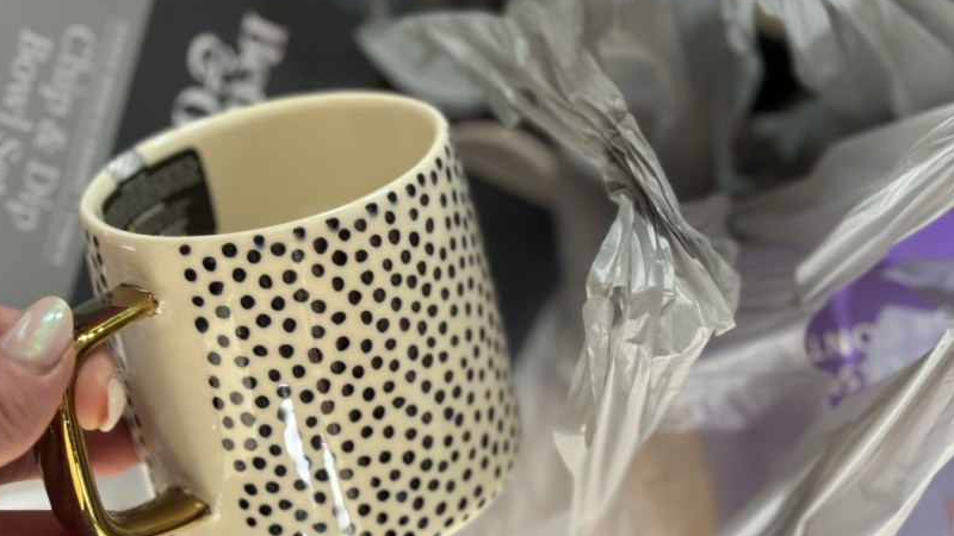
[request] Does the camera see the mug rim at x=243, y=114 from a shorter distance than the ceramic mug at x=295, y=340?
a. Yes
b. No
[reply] b. No
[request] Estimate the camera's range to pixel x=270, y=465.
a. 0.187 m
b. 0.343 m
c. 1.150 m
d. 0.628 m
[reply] b. 0.343 m
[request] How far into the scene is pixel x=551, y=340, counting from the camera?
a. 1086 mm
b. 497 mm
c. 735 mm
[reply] b. 497 mm
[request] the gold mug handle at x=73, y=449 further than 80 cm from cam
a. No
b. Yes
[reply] a. No
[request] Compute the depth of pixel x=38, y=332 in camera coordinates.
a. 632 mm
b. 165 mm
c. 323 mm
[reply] c. 323 mm
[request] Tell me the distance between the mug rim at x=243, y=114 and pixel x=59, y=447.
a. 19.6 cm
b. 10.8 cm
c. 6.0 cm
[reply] b. 10.8 cm
